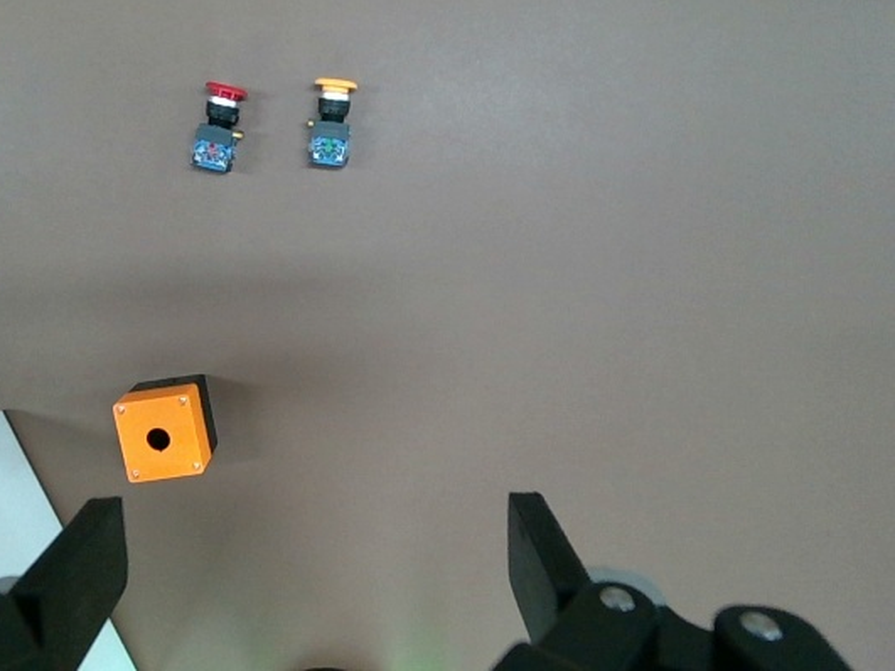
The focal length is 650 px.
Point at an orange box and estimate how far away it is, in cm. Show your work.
Position in the image: (166, 430)
Edges: (157, 381), (173, 478)
Apparent span = √((173 - 157)² + (478 - 381)²) = 98 px
Physical span ≈ 9.2 cm
Distance from the camera = focal length · physical span / apparent span = 650 · 9.2 / 98 = 61.0 cm
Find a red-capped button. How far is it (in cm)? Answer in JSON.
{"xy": [233, 93], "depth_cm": 58.4}
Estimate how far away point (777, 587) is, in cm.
68.5
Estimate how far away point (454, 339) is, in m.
0.65
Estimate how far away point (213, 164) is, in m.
0.59
